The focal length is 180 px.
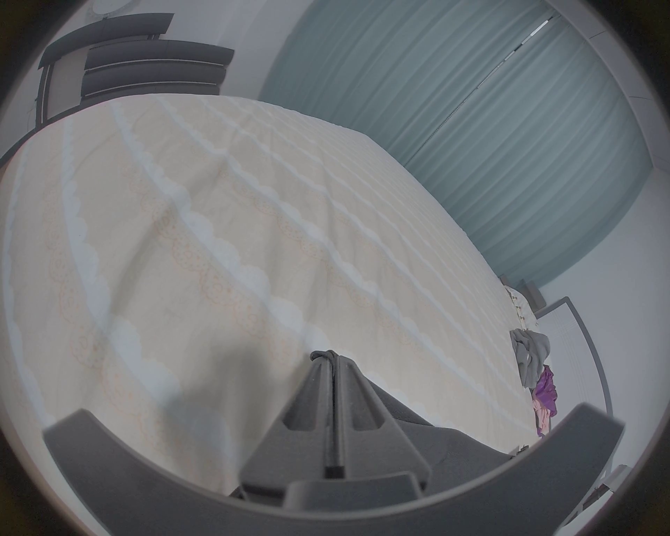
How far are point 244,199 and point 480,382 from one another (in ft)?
1.269

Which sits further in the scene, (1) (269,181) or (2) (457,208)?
(2) (457,208)

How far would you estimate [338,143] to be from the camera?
43.8cm

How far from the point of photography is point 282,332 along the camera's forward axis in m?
0.105

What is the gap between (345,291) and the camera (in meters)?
0.154

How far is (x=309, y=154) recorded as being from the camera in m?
0.278

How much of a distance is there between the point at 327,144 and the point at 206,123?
0.264 metres

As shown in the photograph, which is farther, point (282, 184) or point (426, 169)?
point (426, 169)

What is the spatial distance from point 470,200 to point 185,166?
1.590m

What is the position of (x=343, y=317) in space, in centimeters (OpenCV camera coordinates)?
(0.7, 3.9, 13.7)

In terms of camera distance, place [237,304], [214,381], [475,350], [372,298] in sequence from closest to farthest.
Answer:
1. [214,381]
2. [237,304]
3. [372,298]
4. [475,350]

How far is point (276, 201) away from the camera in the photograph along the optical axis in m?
0.165

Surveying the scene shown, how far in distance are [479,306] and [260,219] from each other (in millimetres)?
488

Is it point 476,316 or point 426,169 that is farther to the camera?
point 426,169

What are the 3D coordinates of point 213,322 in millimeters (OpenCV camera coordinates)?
(-66, 30, 85)

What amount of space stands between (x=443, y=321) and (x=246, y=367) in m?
0.243

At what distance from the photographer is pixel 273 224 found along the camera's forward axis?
147 mm

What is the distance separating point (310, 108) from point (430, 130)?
3.451 ft

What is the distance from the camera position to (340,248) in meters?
0.180

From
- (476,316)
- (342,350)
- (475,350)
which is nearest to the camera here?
(342,350)

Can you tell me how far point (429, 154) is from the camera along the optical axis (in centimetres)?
110.1

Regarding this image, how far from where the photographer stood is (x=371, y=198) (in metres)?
0.307

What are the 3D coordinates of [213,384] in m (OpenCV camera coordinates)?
(-0.060, 0.058, 0.069)
